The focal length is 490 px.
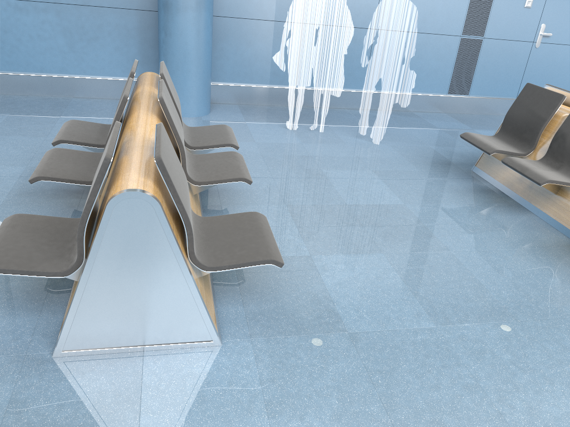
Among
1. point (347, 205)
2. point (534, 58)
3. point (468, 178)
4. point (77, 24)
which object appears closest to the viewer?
point (347, 205)

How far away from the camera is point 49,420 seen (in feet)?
6.07

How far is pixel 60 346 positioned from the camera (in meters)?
2.12

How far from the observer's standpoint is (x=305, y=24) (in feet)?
16.6

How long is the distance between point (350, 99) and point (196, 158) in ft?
12.3

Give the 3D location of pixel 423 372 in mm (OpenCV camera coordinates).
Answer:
(637, 732, 2273)

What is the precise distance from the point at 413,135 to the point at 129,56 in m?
3.49

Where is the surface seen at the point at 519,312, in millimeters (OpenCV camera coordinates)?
(1318, 558, 2773)

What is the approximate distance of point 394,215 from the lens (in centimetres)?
377

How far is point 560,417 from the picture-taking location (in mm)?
2103

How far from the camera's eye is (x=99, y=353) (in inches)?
85.7

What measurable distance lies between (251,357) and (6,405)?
3.23 feet

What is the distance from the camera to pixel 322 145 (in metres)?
5.16

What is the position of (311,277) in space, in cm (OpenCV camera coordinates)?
(15, 38, 289)

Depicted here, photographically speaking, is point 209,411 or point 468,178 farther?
point 468,178

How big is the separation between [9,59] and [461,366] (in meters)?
5.70

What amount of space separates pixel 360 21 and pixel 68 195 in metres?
4.33

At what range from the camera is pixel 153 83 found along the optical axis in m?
3.52

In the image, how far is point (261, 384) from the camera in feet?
6.93

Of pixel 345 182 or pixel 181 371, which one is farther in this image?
pixel 345 182

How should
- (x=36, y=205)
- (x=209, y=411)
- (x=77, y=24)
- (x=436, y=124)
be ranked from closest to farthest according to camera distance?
(x=209, y=411)
(x=36, y=205)
(x=77, y=24)
(x=436, y=124)

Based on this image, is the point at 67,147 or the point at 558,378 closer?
the point at 558,378

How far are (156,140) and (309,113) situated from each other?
437 cm
